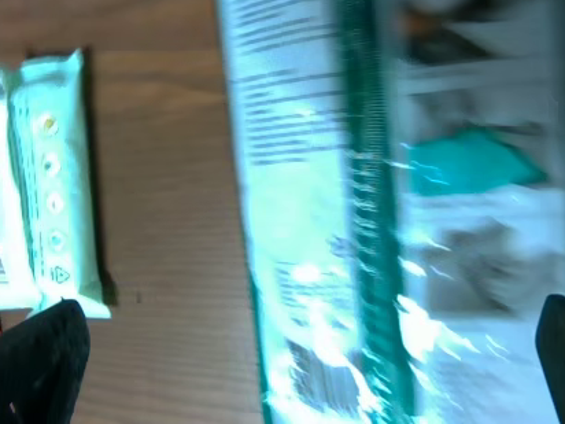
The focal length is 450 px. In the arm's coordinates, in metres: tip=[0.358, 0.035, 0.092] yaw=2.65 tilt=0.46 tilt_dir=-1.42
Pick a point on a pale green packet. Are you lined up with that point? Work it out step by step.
Pale green packet: at (43, 87)
Spot straight below the gripper: (366, 250)
Error right in the picture ≈ -0.157 m
Error up in the picture ≈ 0.069 m
Picture right, in the arm's axes = (cos(yaw), sin(yaw)) = (cos(2.65), sin(2.65)) = (-0.882, 0.472)
Picture up, in the arm's axes = (-sin(yaw), cos(yaw)) = (-0.472, -0.882)
Move = error right × picture right + error up × picture up = -0.157 × (-0.882, 0.472) + 0.069 × (-0.472, -0.882) = (0.106, -0.135) m
New position = tip + move = (0.358, 0.035) + (0.106, -0.135) = (0.464, -0.100) m
Distance to move = √(0.106² + (-0.135)²) = 0.172 m
Lined up (within 0.02 m)? 0.172 ≥ 0.02, so no
